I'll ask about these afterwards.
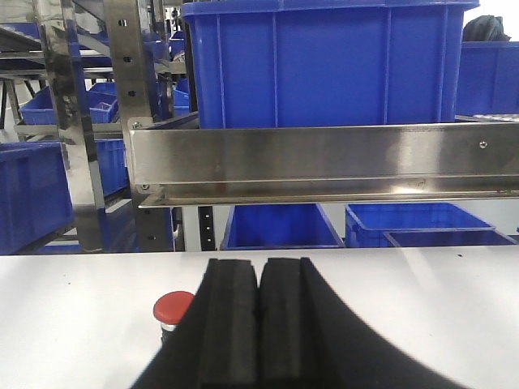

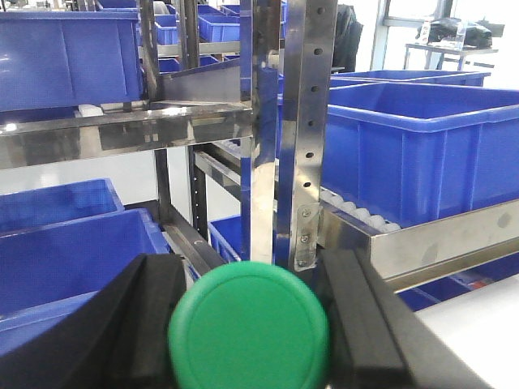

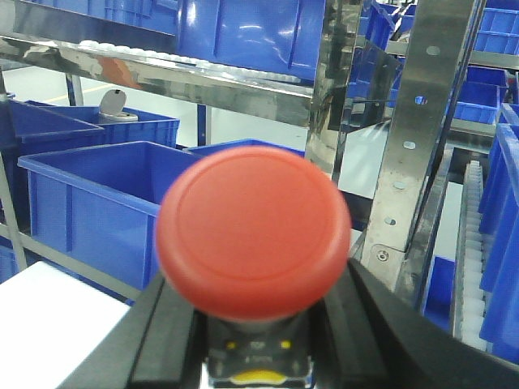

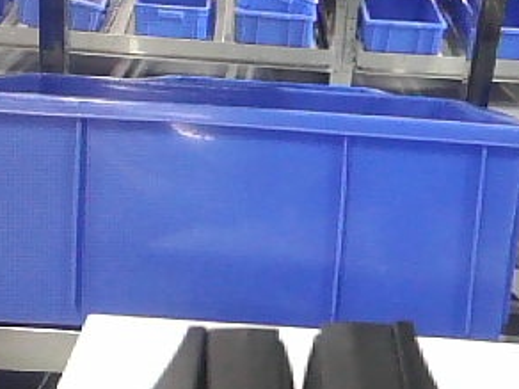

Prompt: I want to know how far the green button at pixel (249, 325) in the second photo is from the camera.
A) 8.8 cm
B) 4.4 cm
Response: A) 8.8 cm

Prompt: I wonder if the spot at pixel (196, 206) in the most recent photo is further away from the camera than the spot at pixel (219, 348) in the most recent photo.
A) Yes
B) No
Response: A) Yes

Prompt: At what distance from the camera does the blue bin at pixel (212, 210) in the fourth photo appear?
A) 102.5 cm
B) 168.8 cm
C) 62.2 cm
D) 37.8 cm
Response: C) 62.2 cm

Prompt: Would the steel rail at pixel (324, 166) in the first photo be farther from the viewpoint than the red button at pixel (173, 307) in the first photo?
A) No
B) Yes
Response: B) Yes

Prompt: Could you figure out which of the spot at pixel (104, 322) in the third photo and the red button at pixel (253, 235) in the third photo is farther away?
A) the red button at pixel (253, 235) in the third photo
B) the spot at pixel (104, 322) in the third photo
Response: B) the spot at pixel (104, 322) in the third photo

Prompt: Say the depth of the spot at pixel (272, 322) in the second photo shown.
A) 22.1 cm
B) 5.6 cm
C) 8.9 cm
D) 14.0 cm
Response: C) 8.9 cm

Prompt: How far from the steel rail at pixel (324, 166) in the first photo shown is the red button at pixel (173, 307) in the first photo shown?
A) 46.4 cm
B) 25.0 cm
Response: B) 25.0 cm

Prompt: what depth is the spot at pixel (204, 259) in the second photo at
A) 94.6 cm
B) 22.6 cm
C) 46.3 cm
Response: A) 94.6 cm

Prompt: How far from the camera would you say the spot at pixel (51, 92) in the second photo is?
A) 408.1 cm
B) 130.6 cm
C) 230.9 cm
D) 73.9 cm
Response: D) 73.9 cm

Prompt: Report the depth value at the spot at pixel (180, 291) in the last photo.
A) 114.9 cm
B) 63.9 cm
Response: B) 63.9 cm

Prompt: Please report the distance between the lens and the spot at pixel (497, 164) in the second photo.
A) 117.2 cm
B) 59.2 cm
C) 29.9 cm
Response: B) 59.2 cm

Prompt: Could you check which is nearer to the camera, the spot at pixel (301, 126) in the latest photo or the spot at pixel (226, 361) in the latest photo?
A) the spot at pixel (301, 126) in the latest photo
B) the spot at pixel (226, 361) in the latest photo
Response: B) the spot at pixel (226, 361) in the latest photo

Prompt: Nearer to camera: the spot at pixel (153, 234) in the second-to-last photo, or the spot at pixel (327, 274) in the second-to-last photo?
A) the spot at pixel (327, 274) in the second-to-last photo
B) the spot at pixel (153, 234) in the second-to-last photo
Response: A) the spot at pixel (327, 274) in the second-to-last photo

